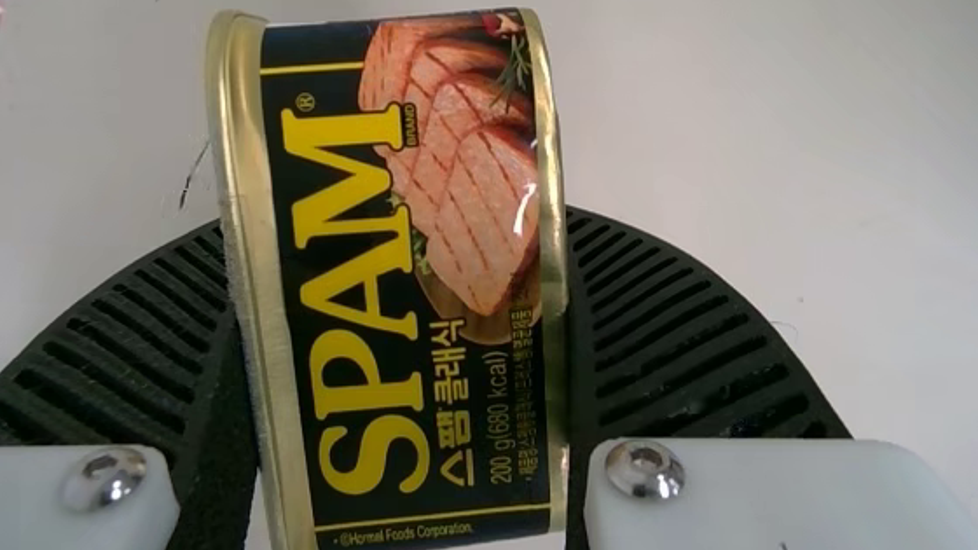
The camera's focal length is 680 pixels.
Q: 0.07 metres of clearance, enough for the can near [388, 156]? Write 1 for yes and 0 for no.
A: 1
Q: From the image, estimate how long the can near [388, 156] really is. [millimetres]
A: Approx. 78 millimetres
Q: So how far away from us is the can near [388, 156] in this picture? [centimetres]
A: Approx. 9.4 centimetres
